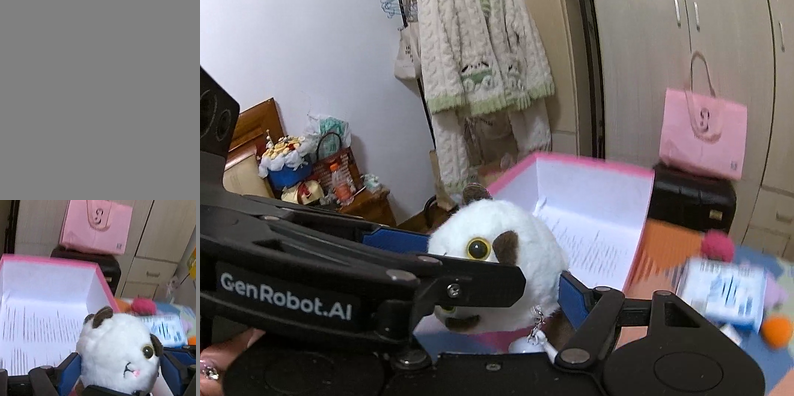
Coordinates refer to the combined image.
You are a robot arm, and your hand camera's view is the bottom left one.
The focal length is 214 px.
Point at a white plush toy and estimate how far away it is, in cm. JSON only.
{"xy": [117, 354], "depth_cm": 12.4}
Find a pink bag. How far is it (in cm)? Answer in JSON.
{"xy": [95, 225], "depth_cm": 96.3}
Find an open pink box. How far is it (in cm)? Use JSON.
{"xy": [42, 314], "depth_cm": 43.1}
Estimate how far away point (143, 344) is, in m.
0.129
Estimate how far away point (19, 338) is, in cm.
35.9
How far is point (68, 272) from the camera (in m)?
0.435
